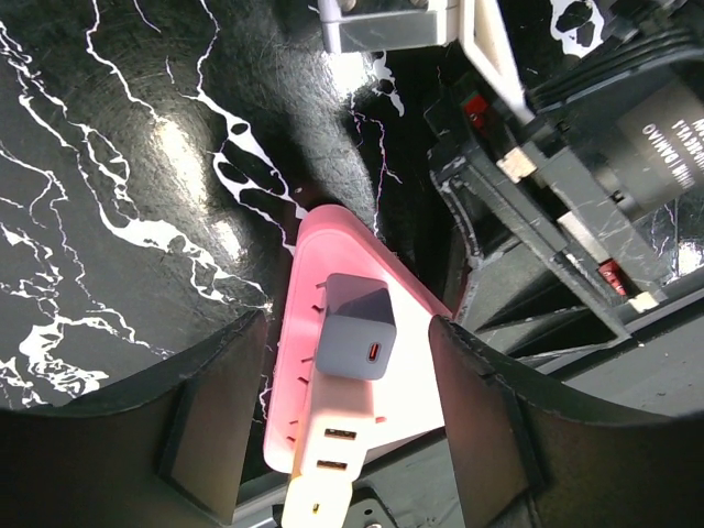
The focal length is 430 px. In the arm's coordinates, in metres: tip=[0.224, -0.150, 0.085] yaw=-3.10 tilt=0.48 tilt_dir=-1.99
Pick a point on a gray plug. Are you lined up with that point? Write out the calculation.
Gray plug: pixel (358, 336)
Spot straight below the gripper: (339, 303)
Error right in the picture ~ 0.006 m
Error up in the picture ~ -0.010 m
Picture right, in the arm's axes = (cos(yaw), sin(yaw)) = (cos(-3.10), sin(-3.10)) = (-0.999, -0.042)
Picture up, in the arm's axes = (-sin(yaw), cos(yaw)) = (0.042, -0.999)
Move = error right * picture right + error up * picture up = 0.006 * (-0.999, -0.042) + (-0.010) * (0.042, -0.999) = (-0.006, 0.010) m
New position = tip + move = (0.224, -0.150) + (-0.006, 0.010) = (0.218, -0.140) m
Distance to move = sqrt((-0.006)**2 + 0.010**2) = 0.012 m
Lined up (within 0.02 m)? 0.012 < 0.02, so yes
